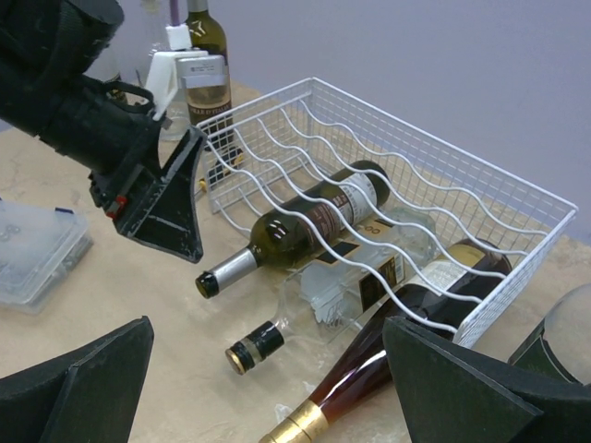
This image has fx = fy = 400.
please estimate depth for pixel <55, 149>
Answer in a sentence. Its depth is about 0.292 m.
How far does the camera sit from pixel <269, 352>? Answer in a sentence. The camera is 0.388 m from pixel <269, 352>.
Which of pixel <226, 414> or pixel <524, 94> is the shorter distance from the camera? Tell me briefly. Pixel <226, 414>, by the look of it.
